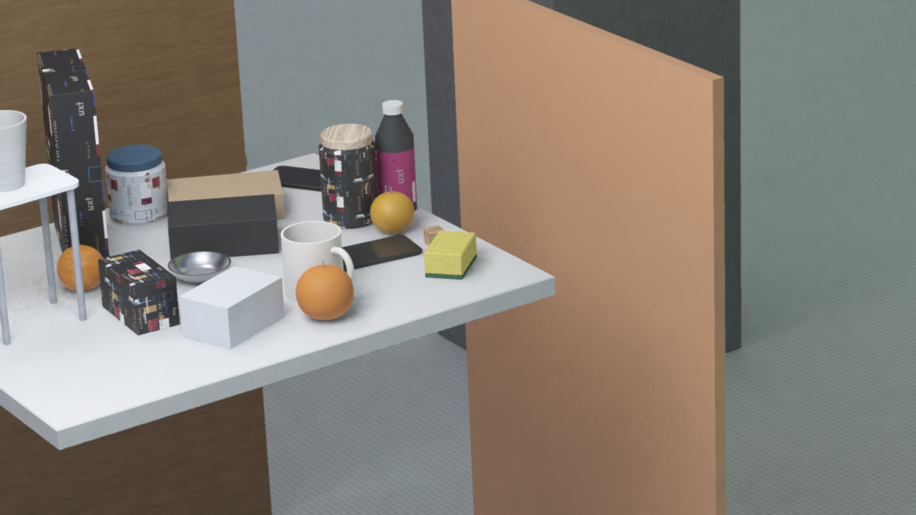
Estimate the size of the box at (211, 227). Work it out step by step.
Actual size ≈ 15.5 cm
Endpoints: (168, 231), (276, 223)
Size in the image = √((276 − 168)² + (231 − 223)²) = 108 px
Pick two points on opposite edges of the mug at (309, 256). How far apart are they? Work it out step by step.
Actual size ≈ 8.6 cm
Endpoints: (283, 266), (341, 246)
Size in the image = √((341 − 283)² + (266 − 246)²) = 61 px
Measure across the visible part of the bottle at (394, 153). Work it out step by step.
Actual size ≈ 13.7 cm
Endpoints: (392, 100), (397, 191)
Size in the image = √((397 − 392)² + (191 − 100)²) = 91 px
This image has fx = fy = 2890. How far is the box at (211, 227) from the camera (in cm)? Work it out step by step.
Distance from the camera = focal length × actual size ÷ size in the image = 2890 × 15.5 ÷ 108 = 414.8 cm
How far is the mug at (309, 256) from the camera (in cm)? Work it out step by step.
Distance from the camera = focal length × actual size ÷ size in the image = 2890 × 8.6 ÷ 61 = 407.4 cm
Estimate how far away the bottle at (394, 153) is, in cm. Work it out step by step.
Distance from the camera = focal length × actual size ÷ size in the image = 2890 × 13.7 ÷ 91 = 435.1 cm
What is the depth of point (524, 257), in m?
4.648
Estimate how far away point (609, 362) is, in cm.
451.8
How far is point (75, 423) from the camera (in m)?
3.684
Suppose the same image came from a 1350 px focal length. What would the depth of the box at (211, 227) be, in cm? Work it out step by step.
Distance from the camera = focal length × actual size ÷ size in the image = 1350 × 15.5 ÷ 108 = 193.8 cm
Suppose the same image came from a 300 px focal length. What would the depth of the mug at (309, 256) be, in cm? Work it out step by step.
Distance from the camera = focal length × actual size ÷ size in the image = 300 × 8.6 ÷ 61 = 42.3 cm
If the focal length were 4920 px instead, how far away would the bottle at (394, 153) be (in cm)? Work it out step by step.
Distance from the camera = focal length × actual size ÷ size in the image = 4920 × 13.7 ÷ 91 = 740.7 cm
